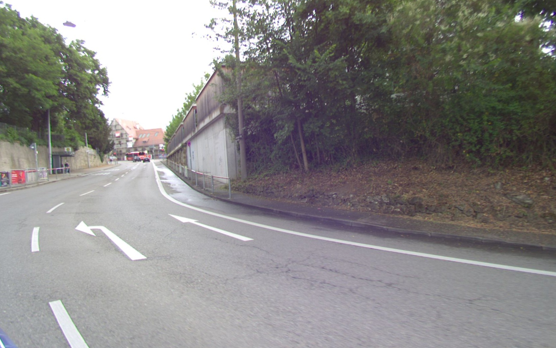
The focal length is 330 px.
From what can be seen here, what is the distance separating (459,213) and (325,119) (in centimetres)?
557

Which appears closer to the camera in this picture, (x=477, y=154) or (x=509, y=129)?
(x=509, y=129)

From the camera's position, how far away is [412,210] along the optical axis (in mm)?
9680

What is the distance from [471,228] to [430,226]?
0.93 metres

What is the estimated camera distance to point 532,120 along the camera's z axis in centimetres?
927

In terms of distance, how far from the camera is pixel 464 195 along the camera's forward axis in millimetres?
9403

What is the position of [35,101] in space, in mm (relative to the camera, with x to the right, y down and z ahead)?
(-22849, -6632, 30002)

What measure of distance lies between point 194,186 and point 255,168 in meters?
7.26

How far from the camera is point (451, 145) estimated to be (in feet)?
33.3

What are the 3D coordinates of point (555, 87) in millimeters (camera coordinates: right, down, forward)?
(7106, -2164, 8972)

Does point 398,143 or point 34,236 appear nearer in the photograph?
point 34,236

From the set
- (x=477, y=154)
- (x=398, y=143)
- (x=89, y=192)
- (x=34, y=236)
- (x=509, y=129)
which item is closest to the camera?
(x=34, y=236)

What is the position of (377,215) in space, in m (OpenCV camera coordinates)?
(2.95, 1.19, 10.18)

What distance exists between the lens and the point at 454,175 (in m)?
10.3

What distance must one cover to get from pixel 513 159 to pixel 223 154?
14.7m

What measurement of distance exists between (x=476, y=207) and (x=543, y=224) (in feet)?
4.33

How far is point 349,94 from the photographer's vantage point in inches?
444

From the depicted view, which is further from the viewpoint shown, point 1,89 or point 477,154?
point 1,89

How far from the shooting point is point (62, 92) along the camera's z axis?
37.9 meters

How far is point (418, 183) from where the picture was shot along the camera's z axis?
10.4 metres

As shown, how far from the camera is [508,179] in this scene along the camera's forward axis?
935cm

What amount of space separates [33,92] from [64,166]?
13.4 metres

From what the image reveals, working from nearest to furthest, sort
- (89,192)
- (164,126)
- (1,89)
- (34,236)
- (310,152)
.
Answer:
1. (34,236)
2. (310,152)
3. (89,192)
4. (1,89)
5. (164,126)
